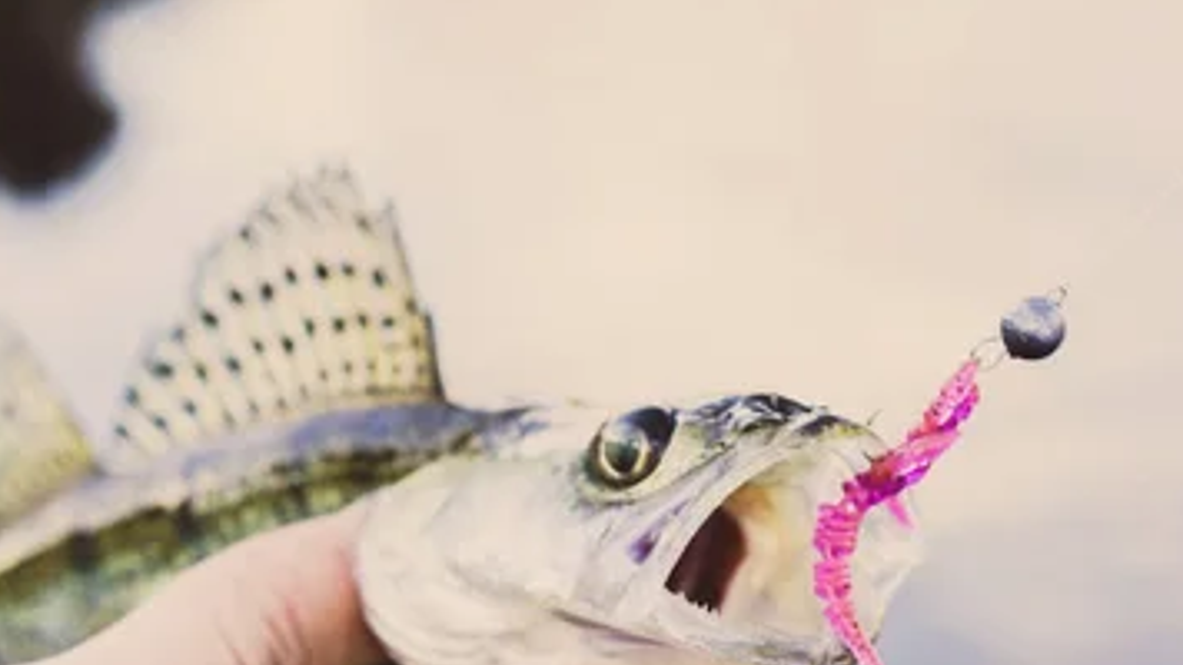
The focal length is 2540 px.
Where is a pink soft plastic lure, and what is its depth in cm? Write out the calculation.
Pixel: (908, 473)
Edge pixels: (849, 646), (1028, 300)
Apparent span = √((1028 - 849)² + (646 - 300)²) = 390 px
Actual span ≈ 5.0 cm
Depth = focal length × actual span / apparent span = 2540 × 5.0 / 390 = 32.6 cm
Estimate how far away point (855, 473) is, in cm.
33.2
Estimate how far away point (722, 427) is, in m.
0.338
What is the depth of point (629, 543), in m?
0.348
